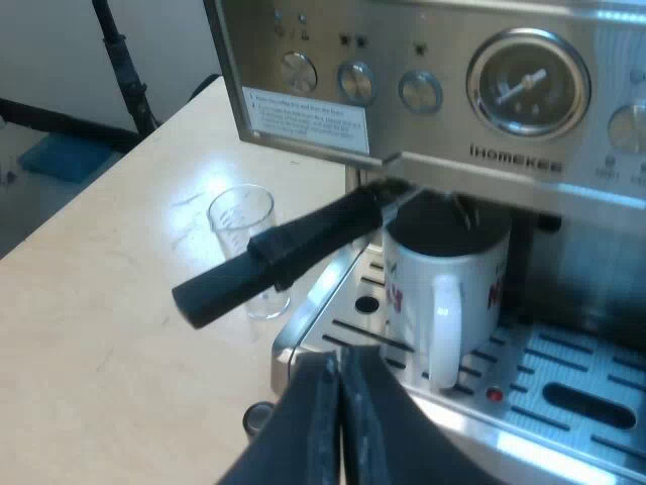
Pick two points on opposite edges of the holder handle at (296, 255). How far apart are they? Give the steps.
True size ≈ 2.8 cm
Edges: (282, 225), (305, 272)
Size in pixels = √((305 - 282)² + (272 - 225)²) = 52 px
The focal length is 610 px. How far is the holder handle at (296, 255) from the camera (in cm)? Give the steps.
Distance from the camera = focal length × true size / size in pixels = 610 × 2.8 / 52 = 32.8 cm
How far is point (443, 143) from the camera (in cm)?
27.6
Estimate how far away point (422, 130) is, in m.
0.277
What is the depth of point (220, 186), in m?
0.692
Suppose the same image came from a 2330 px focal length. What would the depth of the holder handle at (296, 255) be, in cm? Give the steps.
Distance from the camera = focal length × true size / size in pixels = 2330 × 2.8 / 52 = 125.5 cm
